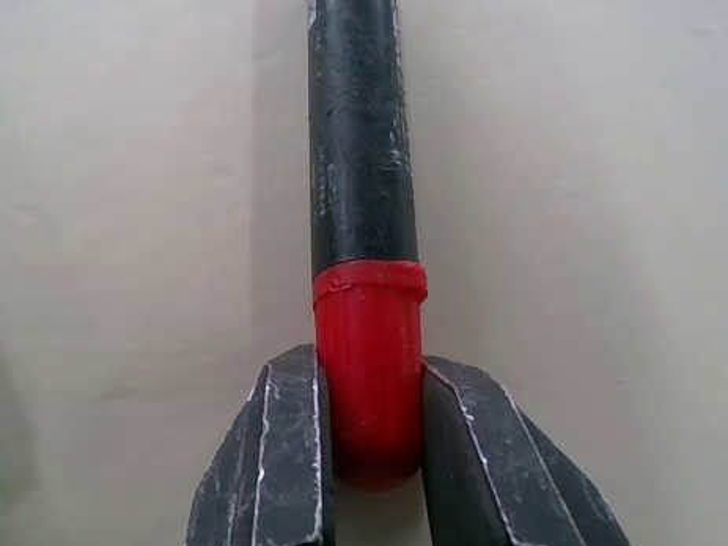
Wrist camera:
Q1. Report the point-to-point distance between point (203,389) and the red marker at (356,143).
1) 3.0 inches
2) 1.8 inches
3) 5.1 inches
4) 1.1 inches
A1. 2)

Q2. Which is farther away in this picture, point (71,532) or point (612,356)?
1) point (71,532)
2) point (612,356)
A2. 2)

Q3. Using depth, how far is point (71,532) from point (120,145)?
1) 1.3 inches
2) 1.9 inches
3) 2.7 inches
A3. 3)

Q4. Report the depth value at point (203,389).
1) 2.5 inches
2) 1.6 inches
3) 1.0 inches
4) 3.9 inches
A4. 4)

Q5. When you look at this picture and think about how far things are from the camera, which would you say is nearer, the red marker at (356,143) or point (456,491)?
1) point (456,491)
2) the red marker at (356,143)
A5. 1)

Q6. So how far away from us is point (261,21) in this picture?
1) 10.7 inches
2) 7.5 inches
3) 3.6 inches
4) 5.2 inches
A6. 4)

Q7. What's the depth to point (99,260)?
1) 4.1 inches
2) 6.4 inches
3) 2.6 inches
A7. 1)

